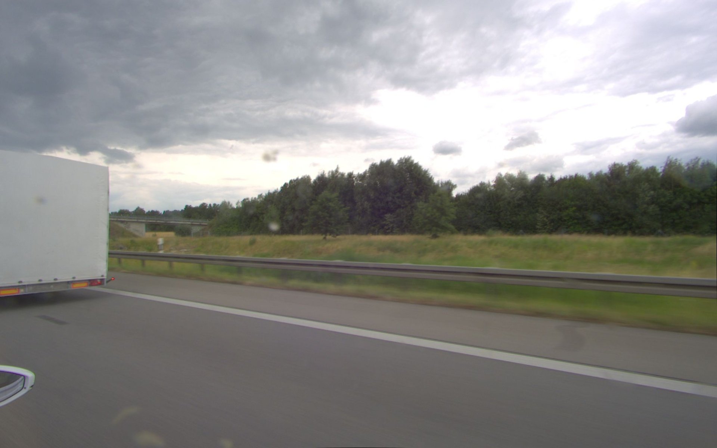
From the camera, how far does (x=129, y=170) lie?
801 cm

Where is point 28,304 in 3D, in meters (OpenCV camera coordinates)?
(-6.97, 1.49, 7.73)

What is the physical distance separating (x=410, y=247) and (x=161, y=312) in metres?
34.5

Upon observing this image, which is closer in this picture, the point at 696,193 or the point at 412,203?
the point at 412,203

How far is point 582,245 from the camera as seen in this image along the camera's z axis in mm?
38763

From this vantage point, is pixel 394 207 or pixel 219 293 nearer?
pixel 219 293

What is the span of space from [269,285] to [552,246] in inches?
1450

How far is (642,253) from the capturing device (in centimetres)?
3341

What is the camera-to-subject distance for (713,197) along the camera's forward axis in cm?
7665

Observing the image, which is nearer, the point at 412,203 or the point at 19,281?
the point at 19,281

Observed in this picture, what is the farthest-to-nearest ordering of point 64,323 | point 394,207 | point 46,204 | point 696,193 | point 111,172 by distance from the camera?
point 696,193, point 394,207, point 111,172, point 46,204, point 64,323

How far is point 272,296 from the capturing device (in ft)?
28.7

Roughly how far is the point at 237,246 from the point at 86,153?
161 ft

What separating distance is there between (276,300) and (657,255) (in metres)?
36.9

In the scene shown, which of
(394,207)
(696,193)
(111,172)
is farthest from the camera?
(696,193)

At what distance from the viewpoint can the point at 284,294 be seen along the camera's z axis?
905 cm

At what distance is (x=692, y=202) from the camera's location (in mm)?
78388

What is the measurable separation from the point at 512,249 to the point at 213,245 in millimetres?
46847

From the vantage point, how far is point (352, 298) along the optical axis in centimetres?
834

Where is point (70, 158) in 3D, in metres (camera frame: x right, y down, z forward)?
(-5.56, -1.35, 7.08)

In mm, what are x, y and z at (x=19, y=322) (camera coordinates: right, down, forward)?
(-5767, 1504, 6240)

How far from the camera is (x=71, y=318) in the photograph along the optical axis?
649 centimetres

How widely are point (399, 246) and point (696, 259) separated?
2435 cm
